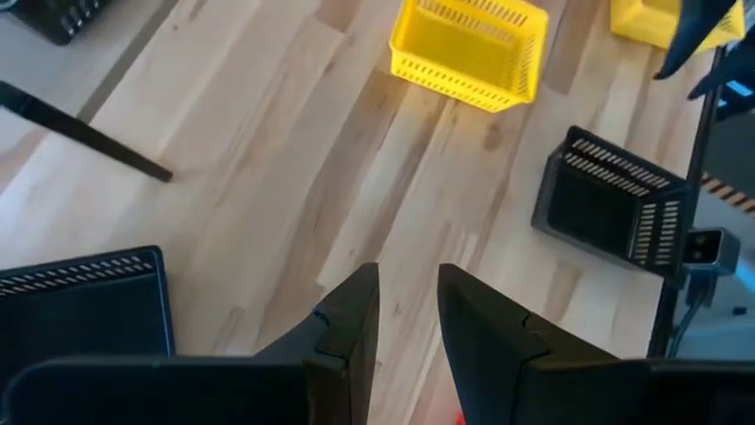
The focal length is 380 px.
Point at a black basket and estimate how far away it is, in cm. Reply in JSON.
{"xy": [611, 200], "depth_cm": 44.4}
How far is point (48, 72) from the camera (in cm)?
20.3
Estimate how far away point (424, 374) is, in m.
0.362
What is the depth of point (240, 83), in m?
0.376
